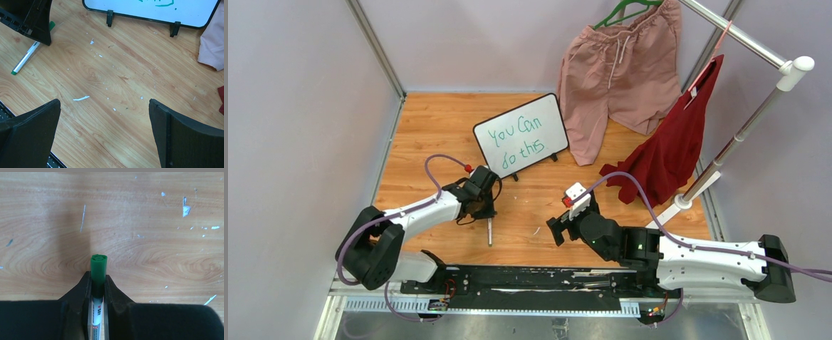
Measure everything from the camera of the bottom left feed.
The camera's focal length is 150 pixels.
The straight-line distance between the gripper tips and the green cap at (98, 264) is 3.6 centimetres.
